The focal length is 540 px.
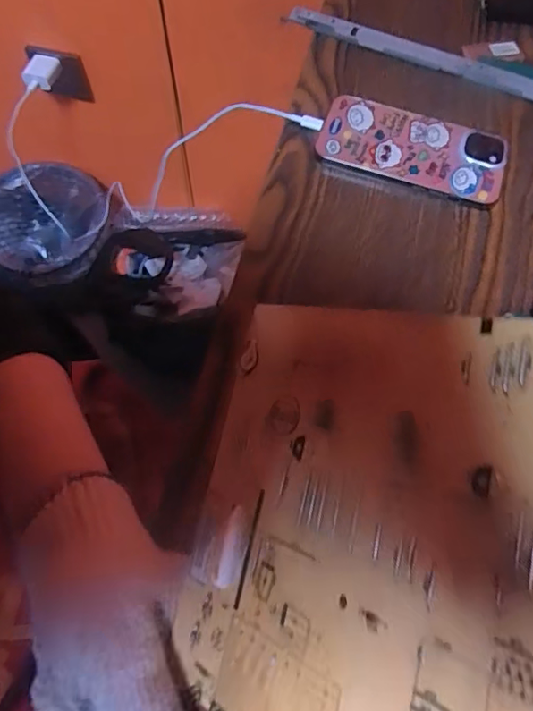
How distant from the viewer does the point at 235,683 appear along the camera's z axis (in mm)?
183

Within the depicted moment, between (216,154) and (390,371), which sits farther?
(216,154)

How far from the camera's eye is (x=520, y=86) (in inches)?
16.88

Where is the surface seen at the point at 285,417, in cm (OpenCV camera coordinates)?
(0.7, 1.9, 19.1)

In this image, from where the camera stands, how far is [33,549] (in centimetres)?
24.3

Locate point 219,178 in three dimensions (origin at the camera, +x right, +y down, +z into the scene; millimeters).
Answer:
(-103, -393, 1139)

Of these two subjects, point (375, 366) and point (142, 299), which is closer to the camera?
point (375, 366)

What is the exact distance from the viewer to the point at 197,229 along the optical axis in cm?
102.4

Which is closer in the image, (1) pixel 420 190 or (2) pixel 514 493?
(2) pixel 514 493

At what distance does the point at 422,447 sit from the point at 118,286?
860 mm

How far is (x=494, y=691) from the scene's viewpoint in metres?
0.13

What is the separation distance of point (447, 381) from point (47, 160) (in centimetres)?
109.0

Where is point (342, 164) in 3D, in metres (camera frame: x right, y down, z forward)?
(0.060, -0.152, 0.405)

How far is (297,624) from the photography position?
17.1 cm

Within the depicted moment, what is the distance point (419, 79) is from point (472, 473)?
0.41 metres

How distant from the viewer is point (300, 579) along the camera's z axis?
174 millimetres

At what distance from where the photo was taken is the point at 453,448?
147 millimetres

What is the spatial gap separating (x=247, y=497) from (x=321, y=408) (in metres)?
0.04

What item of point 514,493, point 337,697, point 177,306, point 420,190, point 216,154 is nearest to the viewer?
point 514,493

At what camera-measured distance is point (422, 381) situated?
0.512 feet

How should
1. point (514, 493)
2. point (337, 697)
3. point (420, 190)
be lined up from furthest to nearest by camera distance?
1. point (420, 190)
2. point (337, 697)
3. point (514, 493)

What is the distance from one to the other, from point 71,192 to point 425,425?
1041 mm
